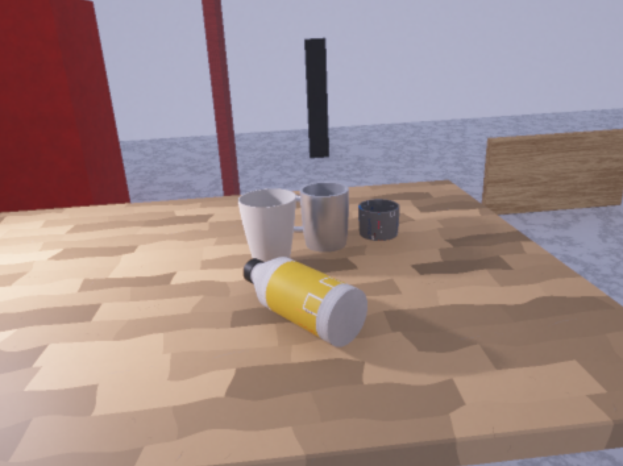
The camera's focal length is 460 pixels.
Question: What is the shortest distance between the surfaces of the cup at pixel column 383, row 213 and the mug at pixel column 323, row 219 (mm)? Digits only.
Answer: 23

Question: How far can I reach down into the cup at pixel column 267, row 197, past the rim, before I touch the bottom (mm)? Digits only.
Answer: 99

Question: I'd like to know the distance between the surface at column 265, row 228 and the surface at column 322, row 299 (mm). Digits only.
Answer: 159

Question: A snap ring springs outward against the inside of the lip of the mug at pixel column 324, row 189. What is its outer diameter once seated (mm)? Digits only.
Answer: 64

